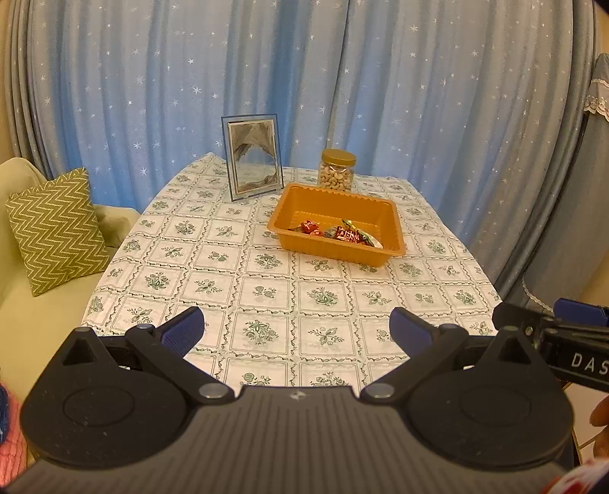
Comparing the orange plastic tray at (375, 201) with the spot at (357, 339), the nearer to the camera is the spot at (357, 339).
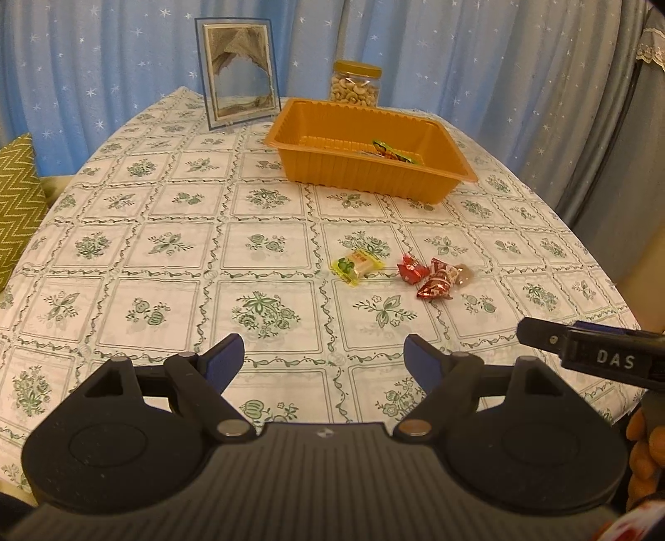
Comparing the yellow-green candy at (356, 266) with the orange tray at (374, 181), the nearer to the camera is the yellow-green candy.
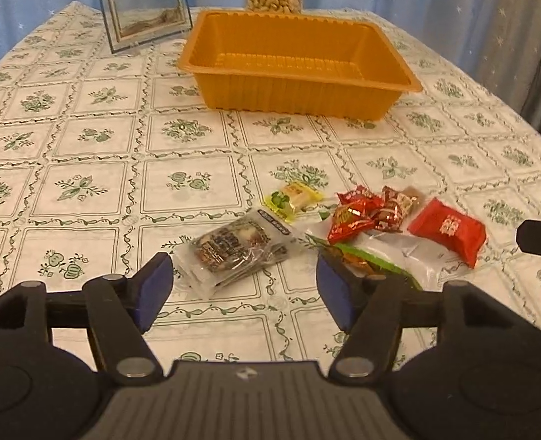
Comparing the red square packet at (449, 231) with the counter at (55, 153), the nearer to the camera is the red square packet.
